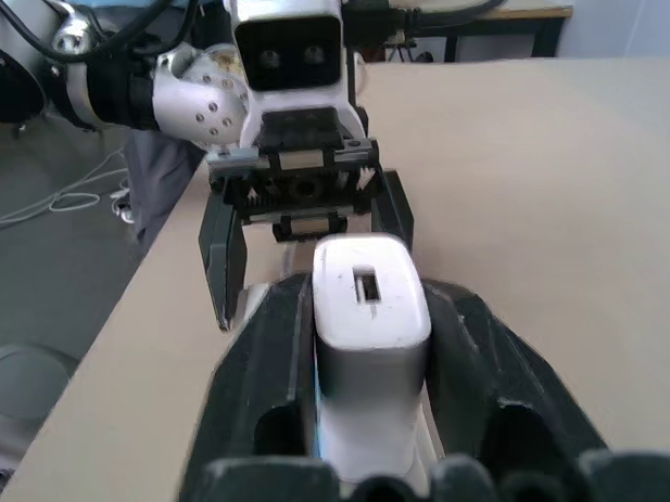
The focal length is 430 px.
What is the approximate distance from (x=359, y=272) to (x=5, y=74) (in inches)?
10.62

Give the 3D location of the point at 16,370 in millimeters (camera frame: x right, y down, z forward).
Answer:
(-247, 93, 325)

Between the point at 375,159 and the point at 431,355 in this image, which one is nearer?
the point at 431,355

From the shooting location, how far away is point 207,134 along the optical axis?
28.1 cm

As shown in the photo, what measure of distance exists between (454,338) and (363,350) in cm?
1.6

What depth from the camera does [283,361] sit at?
0.211 feet

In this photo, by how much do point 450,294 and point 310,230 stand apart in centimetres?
13.6

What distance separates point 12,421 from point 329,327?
1.142 ft

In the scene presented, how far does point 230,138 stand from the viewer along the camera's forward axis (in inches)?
11.07

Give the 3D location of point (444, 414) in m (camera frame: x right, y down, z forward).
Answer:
(0.019, 0.029, 0.076)

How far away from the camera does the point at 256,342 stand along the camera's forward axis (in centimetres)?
6.9

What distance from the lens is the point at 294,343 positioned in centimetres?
6.8

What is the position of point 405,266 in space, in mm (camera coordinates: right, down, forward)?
(16, 3, 95)

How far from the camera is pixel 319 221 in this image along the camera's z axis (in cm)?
21.0

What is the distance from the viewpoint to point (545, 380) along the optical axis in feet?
0.21

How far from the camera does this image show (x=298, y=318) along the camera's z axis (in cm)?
7.5

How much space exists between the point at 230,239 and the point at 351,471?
0.340ft

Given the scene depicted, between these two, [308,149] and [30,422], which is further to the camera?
[30,422]

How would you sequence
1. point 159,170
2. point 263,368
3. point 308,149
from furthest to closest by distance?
1. point 159,170
2. point 308,149
3. point 263,368

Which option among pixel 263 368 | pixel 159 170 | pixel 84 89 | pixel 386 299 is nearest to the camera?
pixel 263 368

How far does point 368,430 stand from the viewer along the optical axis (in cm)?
9.4

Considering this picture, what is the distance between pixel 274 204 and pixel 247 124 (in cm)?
4.1

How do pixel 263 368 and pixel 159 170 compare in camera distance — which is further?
pixel 159 170
